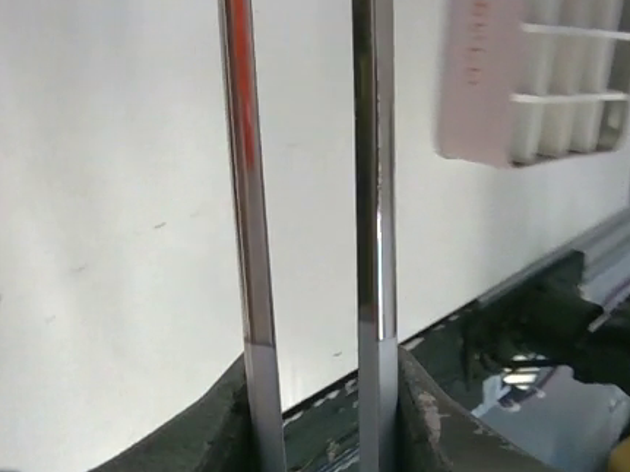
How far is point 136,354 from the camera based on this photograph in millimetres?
327

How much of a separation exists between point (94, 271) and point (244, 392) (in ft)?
0.706

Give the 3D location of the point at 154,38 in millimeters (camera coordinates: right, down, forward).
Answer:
(-73, -89, 294)

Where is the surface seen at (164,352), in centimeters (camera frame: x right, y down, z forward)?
(-8.0, 6.3, 33.8)

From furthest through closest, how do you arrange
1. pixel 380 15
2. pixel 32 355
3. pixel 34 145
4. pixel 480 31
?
pixel 480 31 > pixel 32 355 > pixel 34 145 > pixel 380 15

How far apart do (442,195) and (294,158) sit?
0.486ft

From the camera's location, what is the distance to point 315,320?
41.1cm

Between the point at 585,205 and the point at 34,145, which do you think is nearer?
the point at 34,145

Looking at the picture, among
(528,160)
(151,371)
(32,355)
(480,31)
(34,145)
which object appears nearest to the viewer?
(34,145)

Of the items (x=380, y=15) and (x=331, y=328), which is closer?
(x=380, y=15)

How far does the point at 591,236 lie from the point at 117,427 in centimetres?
52.6

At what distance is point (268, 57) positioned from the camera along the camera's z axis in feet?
1.106

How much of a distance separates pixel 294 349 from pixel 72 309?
0.498 ft

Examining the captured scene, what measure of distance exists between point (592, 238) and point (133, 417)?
1.705 feet

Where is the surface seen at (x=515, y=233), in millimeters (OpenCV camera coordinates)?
(177, -2, 553)

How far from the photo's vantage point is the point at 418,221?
45.6 cm

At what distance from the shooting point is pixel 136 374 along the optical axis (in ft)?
1.084

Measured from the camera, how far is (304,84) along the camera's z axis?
358mm

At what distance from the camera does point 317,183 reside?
38.3 centimetres

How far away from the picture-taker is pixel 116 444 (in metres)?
0.332

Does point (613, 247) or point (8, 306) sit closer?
point (8, 306)

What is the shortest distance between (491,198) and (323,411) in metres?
0.221

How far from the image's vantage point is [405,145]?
1.404ft
